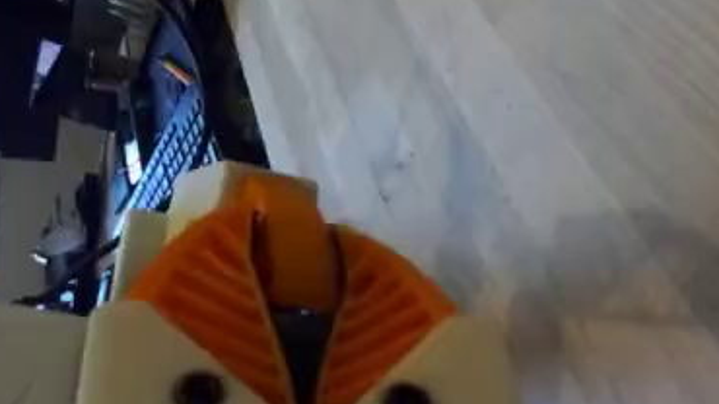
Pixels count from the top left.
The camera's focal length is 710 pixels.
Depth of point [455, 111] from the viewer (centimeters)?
40.0 cm
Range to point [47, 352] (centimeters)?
25.4 cm
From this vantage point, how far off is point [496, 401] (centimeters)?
14.7 cm
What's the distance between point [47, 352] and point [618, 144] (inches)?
9.3 in
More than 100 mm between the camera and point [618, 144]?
Yes
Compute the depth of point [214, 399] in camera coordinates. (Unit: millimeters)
142 mm
